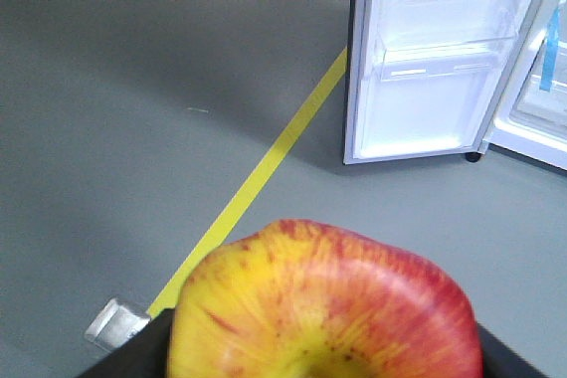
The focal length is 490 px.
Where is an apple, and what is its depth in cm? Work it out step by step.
Position in the image: (325, 352)
Edges: (169, 348), (479, 348)
Span in the image = 479 - 169 = 310 px
Actual span ~ 6.2 cm
Distance from the camera = focal length * actual span / span in the image = 490 * 6.2 / 310 = 9.8 cm
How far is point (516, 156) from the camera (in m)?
1.460
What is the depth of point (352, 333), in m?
0.101
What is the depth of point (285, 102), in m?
1.587
